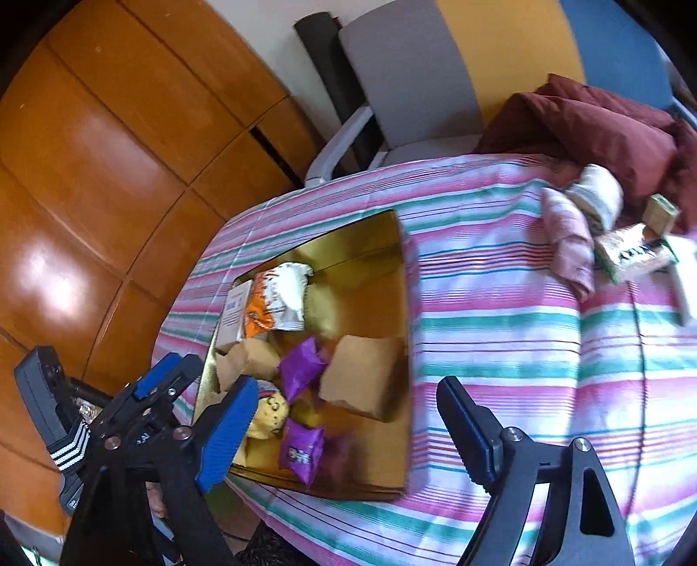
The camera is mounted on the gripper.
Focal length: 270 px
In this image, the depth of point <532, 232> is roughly 0.216 metres.
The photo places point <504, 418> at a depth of 0.161 metres.
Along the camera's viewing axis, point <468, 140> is 0.651 metres out.
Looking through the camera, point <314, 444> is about 0.204 metres away.
